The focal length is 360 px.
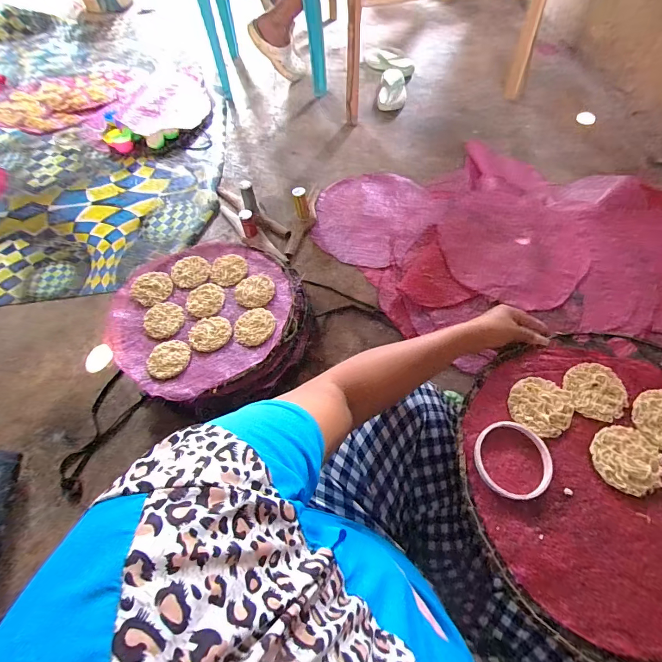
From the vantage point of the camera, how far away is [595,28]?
1.21 m

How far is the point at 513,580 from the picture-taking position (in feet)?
1.26

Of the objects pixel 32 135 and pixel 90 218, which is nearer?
pixel 90 218

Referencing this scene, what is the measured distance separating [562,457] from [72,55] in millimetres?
2425

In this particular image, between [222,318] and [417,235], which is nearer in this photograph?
[222,318]

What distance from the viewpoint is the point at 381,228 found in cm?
95.9

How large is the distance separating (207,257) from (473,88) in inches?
46.56

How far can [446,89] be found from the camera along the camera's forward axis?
131.5cm

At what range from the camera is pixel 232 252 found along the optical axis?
0.78 metres

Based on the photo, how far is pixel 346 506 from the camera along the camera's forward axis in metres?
0.48

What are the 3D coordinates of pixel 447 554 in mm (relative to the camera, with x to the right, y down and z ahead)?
(156, 300, 486)

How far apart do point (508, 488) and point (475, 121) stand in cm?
121.6

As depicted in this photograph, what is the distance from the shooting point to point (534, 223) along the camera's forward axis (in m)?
0.87

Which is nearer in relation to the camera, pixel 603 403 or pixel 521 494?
pixel 521 494

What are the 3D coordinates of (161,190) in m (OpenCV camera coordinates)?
(-0.535, -0.444, 1.147)

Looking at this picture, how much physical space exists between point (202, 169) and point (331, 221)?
1.580ft

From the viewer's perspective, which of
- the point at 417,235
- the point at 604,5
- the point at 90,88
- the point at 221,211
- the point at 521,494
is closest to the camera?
the point at 521,494

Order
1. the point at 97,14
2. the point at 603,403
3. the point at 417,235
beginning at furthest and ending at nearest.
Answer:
the point at 97,14 > the point at 417,235 > the point at 603,403

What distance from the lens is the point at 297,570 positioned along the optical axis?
0.21m

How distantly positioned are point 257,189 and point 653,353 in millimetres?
987

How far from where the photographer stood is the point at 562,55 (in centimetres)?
133.7

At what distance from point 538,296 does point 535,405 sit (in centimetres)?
40.7

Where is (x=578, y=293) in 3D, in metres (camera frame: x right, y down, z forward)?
(0.540, -0.081, 0.791)
